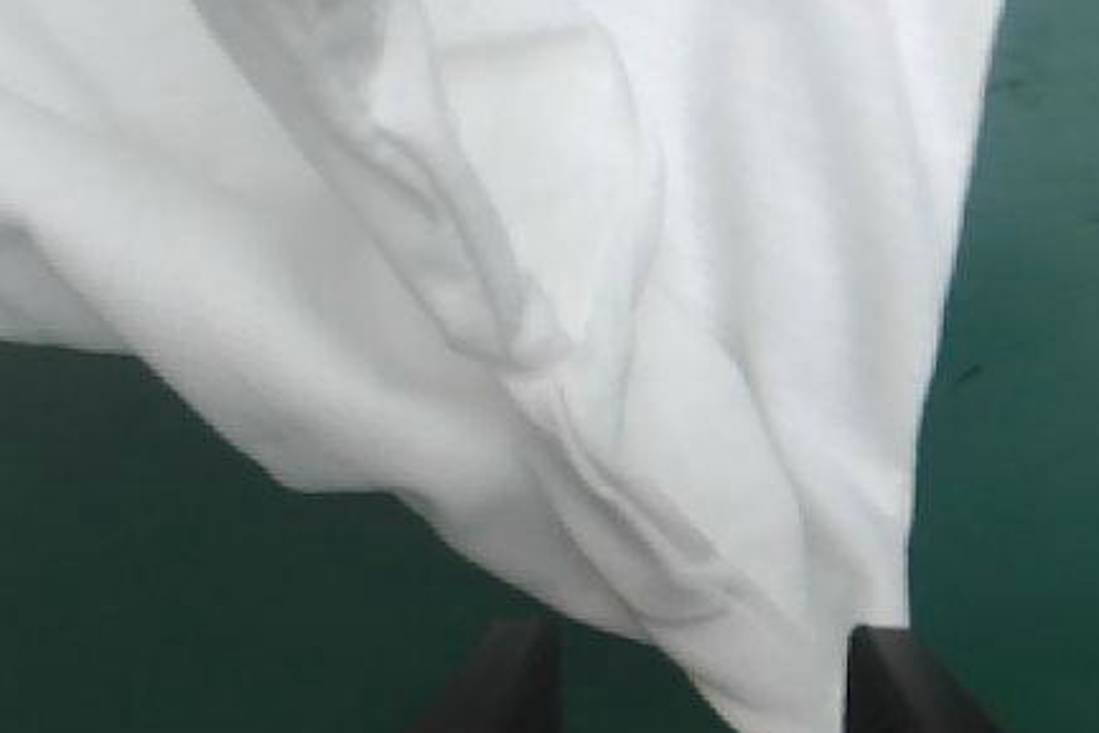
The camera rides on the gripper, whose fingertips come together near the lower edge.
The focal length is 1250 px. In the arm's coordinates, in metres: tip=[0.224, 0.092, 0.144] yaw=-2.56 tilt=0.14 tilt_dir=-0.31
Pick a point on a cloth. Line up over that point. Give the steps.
Cloth: pixel (578, 227)
Where the gripper would land: (719, 584)
Offset right in the picture ~ -0.017 m
Offset up in the picture ~ 0.043 m
Picture right, in the arm's axes = (cos(yaw), sin(yaw)) = (cos(-2.56), sin(-2.56)) = (-0.836, -0.549)
Picture up, in the arm's axes = (-sin(yaw), cos(yaw)) = (0.549, -0.836)
Move = offset right * picture right + offset up * picture up = -0.017 * (-0.836, -0.549) + 0.043 * (0.549, -0.836) = (0.038, -0.027) m
Target = tip + move = (0.224, 0.092) + (0.038, -0.027) = (0.262, 0.065) m
Distance to move = sqrt(0.038**2 + (-0.027)**2) = 0.047 m
Already lined up (within 0.02 m)? 0.047 >= 0.02, so no
